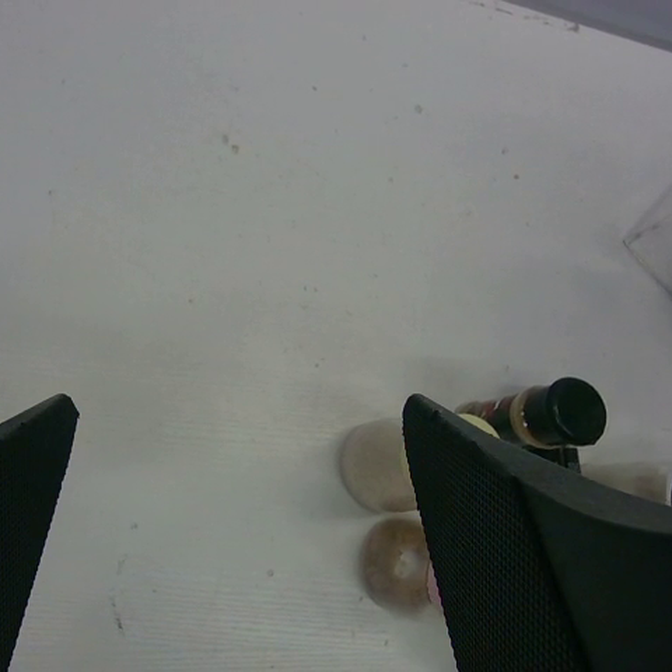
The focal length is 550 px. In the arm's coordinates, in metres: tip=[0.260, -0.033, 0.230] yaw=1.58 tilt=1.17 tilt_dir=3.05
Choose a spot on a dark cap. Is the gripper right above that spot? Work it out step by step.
Dark cap: at (566, 413)
Spot straight below the gripper: (164, 482)
Offset right in the picture ≈ 0.221 m
Offset up in the picture ≈ 0.036 m
Picture right, in the arm's axes = (cos(yaw), sin(yaw)) = (cos(1.58), sin(1.58)) = (-0.009, 1.000)
Picture up, in the arm's axes = (-sin(yaw), cos(yaw)) = (-1.000, -0.009)
Move = offset right * picture right + offset up * picture up = 0.221 * (-0.009, 1.000) + 0.036 * (-1.000, -0.009) = (-0.038, 0.221) m
Goal = tip + move = (0.260, -0.033) + (-0.038, 0.221) = (0.222, 0.188) m
Length of the move = sqrt((-0.038)^2 + 0.221^2) = 0.224 m
Lined up (within 0.02 m)? 0.224 >= 0.02, so no
